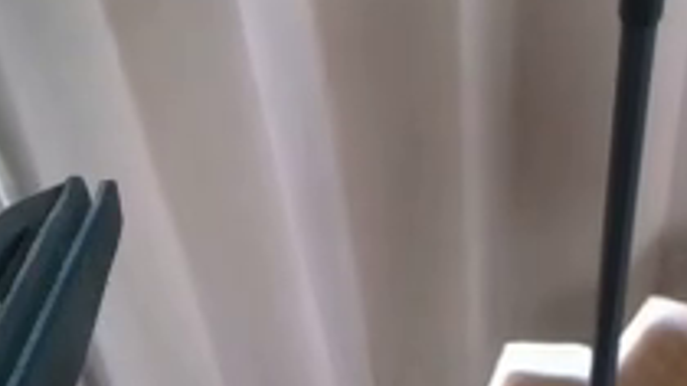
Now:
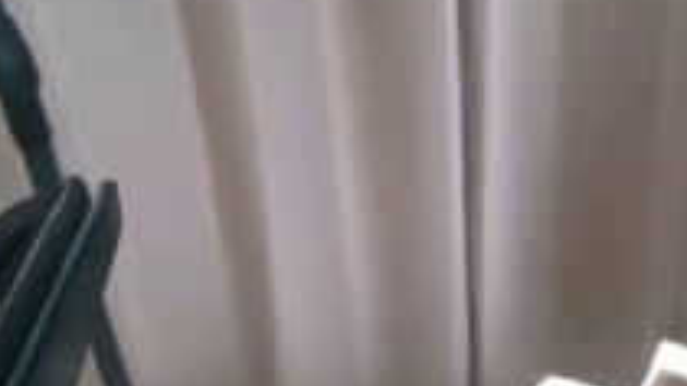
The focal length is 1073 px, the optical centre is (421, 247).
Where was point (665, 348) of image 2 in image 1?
out of view
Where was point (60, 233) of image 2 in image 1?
on the gripper
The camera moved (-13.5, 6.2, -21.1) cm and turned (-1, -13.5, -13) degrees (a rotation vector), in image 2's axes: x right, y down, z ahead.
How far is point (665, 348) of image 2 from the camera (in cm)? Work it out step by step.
In image 1: out of view, so can't triangulate
Estimated depth ≈ 152.6 cm
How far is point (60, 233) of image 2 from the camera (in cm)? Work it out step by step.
In image 1: it moves with the camera, so can't triangulate
Estimated depth ≈ 19.9 cm
